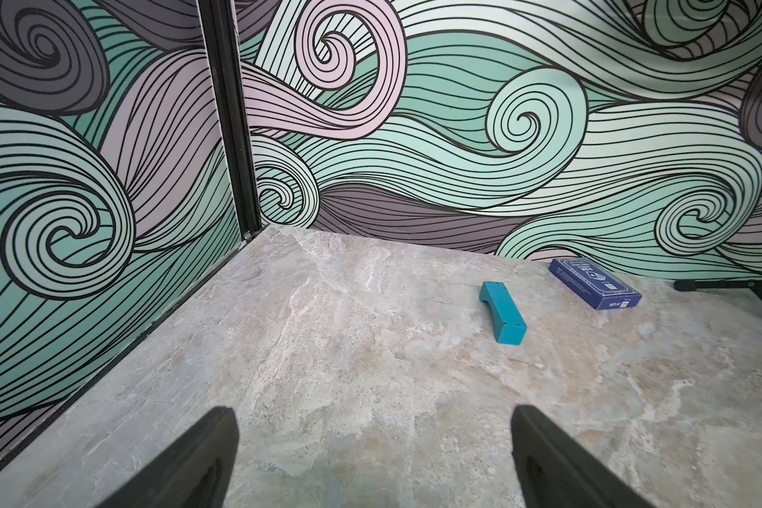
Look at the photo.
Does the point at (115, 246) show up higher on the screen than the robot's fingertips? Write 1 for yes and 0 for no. 1.
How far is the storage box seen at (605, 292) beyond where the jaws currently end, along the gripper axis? In the pointing direction, the distance still to close between the jaws and the storage box seen at (605, 292) is 0.239 m.
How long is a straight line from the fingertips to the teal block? Straight-line range from the fingertips to the teal block: 0.244 m.
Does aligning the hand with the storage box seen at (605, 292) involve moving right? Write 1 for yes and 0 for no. 1
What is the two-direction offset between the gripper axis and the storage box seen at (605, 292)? To center the storage box seen at (605, 292) on the tool axis, the gripper moves 0.293 m to the right and 0.110 m down.
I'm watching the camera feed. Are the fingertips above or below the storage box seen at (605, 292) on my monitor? In the picture, the fingertips are below the storage box seen at (605, 292).
